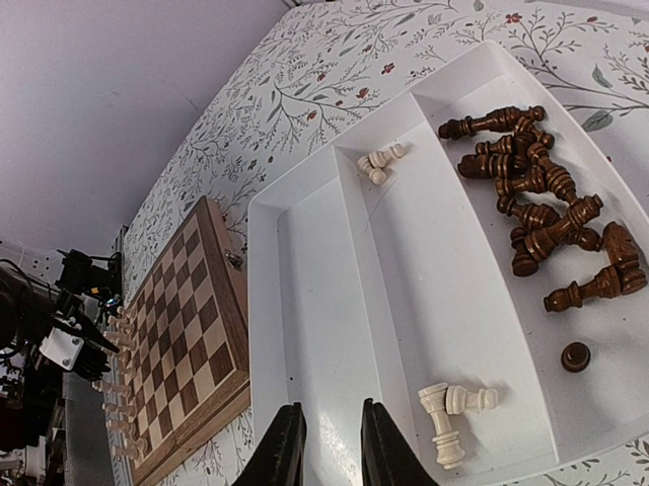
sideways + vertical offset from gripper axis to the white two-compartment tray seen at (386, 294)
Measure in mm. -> Right 41 millimeters / down 44 millimeters
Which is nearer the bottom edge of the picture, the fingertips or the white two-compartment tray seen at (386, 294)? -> The fingertips
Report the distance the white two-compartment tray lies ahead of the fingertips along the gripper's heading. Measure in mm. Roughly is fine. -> About 131 millimeters
